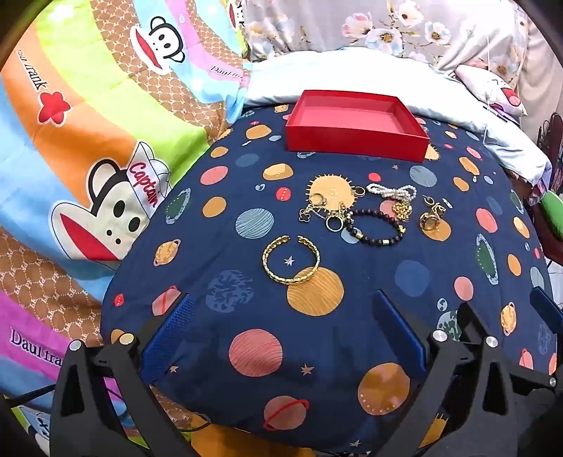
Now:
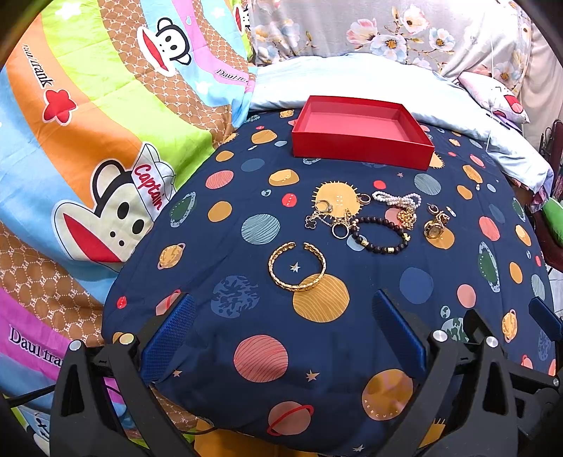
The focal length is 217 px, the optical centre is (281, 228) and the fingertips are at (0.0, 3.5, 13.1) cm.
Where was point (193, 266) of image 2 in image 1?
[188, 262]
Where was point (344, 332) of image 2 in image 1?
[339, 325]
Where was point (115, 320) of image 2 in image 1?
[114, 318]
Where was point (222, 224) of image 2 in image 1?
[217, 219]
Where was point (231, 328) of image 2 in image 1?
[226, 322]
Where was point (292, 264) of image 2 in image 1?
[286, 257]
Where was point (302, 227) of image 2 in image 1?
[296, 220]
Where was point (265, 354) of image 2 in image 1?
[259, 349]
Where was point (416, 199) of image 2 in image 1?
[412, 191]
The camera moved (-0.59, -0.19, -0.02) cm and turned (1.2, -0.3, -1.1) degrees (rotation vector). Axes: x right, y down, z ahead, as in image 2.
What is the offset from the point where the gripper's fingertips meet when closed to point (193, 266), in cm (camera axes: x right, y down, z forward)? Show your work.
Same point in image 1: (188, 262)
Lens distortion: small
Without the rotation = (188, 262) rotated by (-1.2, 0.3, 1.1) degrees = (188, 265)
Disparity in x = 188 - 193 = -5 px, too small to triangulate
Depth: about 23.8 cm
Right of the camera: about -10.5 cm
Down from the camera: about 4.5 cm
Offset = (right, down, depth) - fingertips = (-10.5, 4.5, 23.8) - (0.0, 3.5, 13.1) = (-10.5, 1.0, 10.7) cm
If I closed now, would that point be between the fingertips? no
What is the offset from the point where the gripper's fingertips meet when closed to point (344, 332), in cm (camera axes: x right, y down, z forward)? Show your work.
Same point in image 1: (339, 325)
Lens distortion: too large to triangulate
Depth: about 17.5 cm
Right of the camera: about 5.7 cm
Down from the camera: about 9.4 cm
Offset = (right, down, depth) - fingertips = (5.7, 9.4, 17.5) - (0.0, 3.5, 13.1) = (5.7, 5.9, 4.4) cm
If I closed now, would that point be between the fingertips? no
